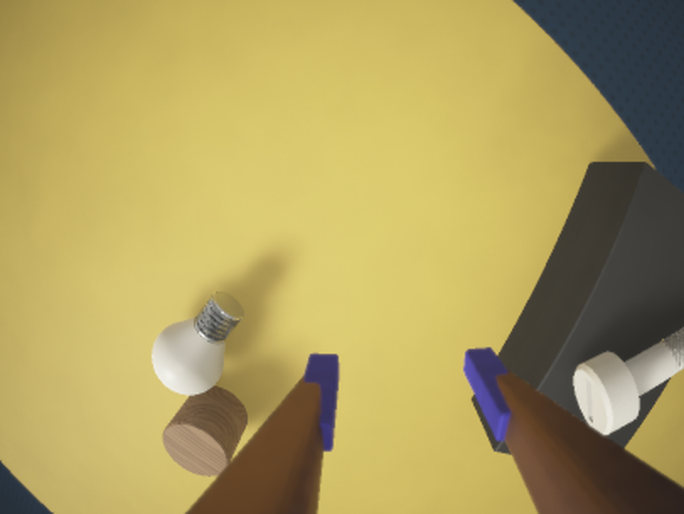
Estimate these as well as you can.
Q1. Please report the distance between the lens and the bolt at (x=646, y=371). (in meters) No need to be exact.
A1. 0.10 m

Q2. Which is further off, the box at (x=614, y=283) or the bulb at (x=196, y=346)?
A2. the bulb

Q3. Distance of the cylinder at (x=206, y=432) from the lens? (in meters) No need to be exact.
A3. 0.15 m

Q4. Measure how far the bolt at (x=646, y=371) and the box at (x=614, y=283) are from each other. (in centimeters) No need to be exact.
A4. 4 cm

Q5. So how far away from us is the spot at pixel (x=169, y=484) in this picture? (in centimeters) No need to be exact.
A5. 21 cm

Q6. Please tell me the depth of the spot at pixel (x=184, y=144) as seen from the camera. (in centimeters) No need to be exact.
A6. 16 cm

